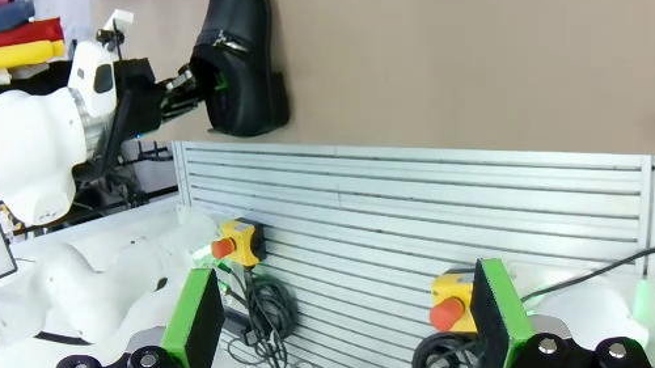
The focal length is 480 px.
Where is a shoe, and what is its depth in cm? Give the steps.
Pixel: (244, 96)
Endpoints: (194, 48), (270, 33)
Size in pixels = sqrt((270 - 194)^2 + (48 - 33)^2) = 77 px
Actual size ≈ 10.1 cm
Distance from the camera = focal length * actual size / size in pixels = 480 * 10.1 / 77 = 63.0 cm
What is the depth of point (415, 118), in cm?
51.5
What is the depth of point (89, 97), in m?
0.461
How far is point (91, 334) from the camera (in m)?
0.753
